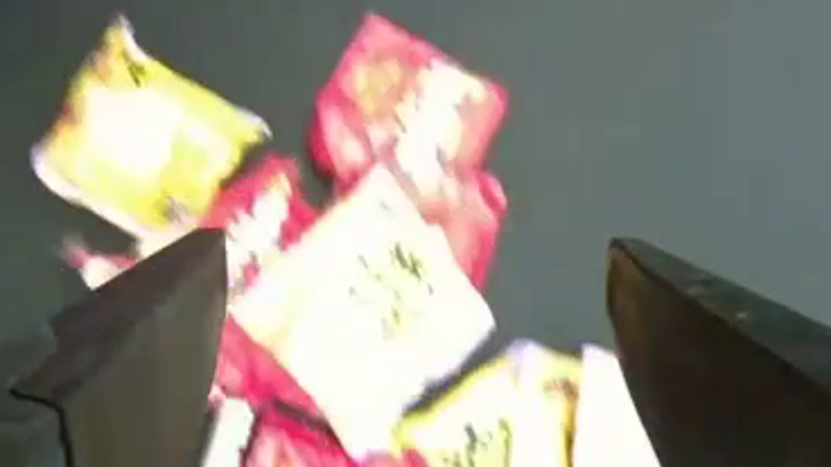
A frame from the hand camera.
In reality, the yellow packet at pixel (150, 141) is 7.2cm wide.
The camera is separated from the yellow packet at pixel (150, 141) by 29.2cm.
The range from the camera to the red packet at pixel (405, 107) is 32.5cm.
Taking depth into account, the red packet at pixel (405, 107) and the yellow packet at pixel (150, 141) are 11.0cm apart.
